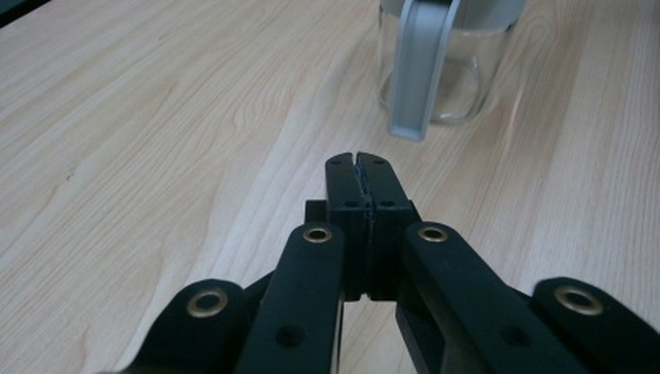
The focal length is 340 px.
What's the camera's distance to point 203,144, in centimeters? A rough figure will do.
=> Its depth is about 23 centimeters.
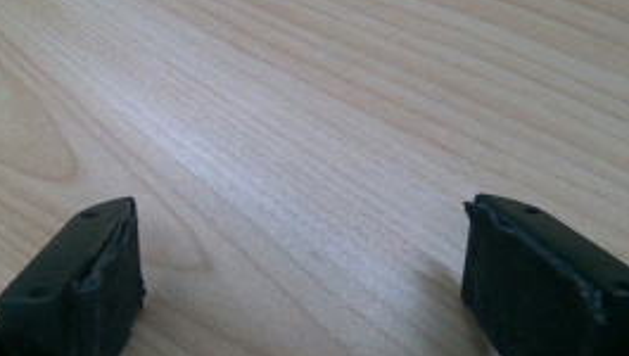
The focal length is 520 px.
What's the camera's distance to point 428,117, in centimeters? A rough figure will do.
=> Its depth is about 13 centimeters.
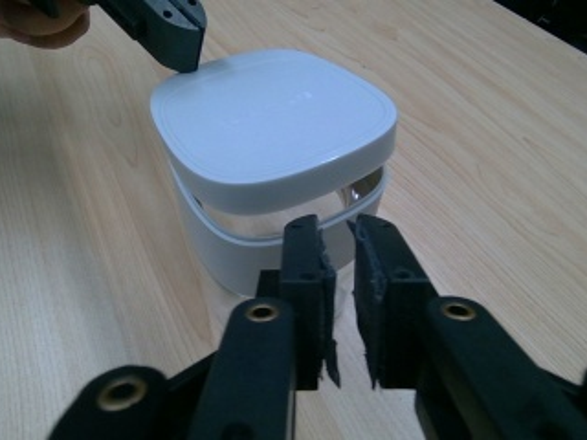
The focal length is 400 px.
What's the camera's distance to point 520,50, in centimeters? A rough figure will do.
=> Its depth is about 42 centimeters.
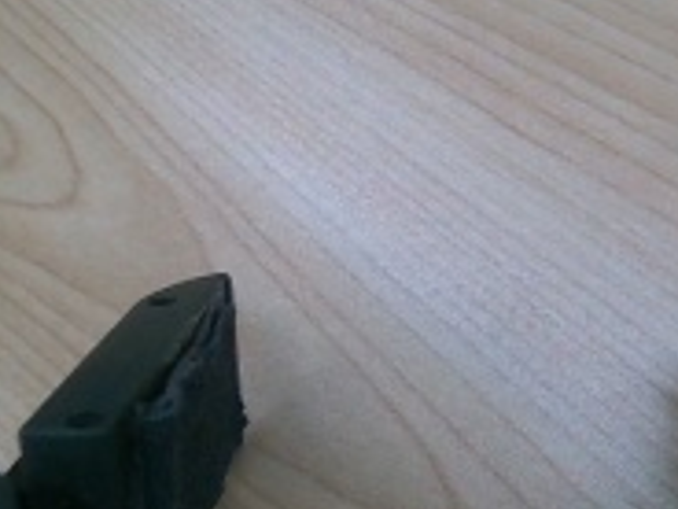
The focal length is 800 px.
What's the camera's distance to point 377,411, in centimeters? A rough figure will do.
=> Its depth is about 11 centimeters.
